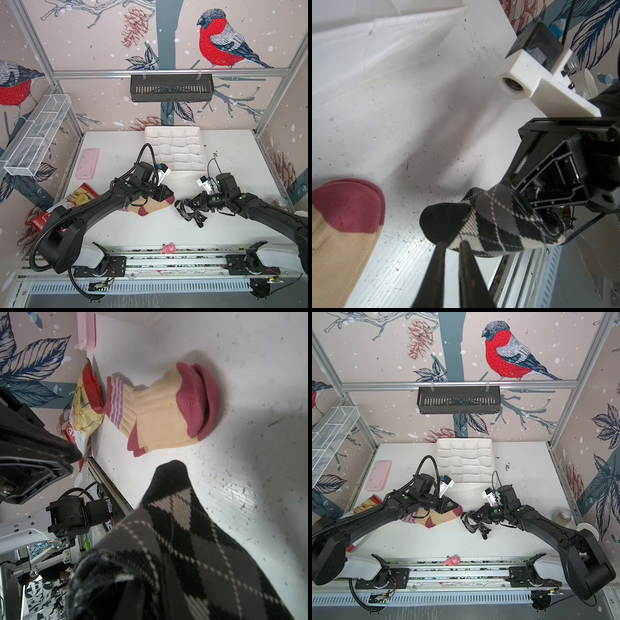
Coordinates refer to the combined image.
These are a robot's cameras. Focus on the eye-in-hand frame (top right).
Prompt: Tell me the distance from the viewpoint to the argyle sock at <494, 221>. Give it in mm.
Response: 131 mm

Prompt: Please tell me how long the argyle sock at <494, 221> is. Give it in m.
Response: 0.112 m

